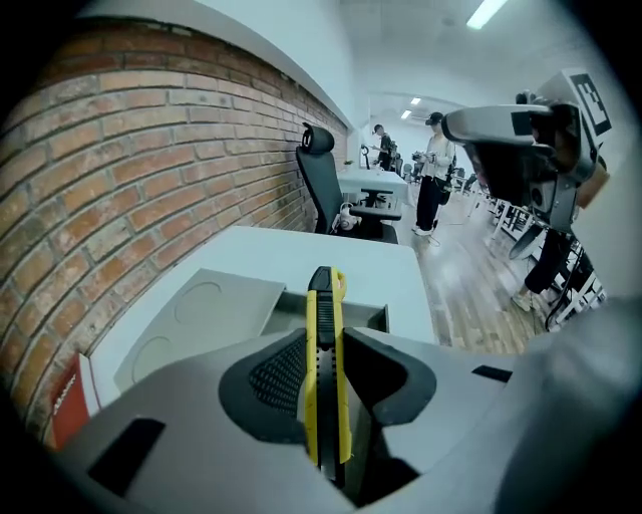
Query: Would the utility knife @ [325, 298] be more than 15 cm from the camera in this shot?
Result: Nope.
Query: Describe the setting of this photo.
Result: A bright indoor workspace with a brick wall
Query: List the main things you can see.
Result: Yellow and black utility knife, gripper, white table, grey box, office chair, brick wall, people, robotic equipment
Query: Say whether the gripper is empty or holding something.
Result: The gripper is holding something between its jaws.
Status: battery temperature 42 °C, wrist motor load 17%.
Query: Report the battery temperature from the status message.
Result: The battery temperature is 42 °C.
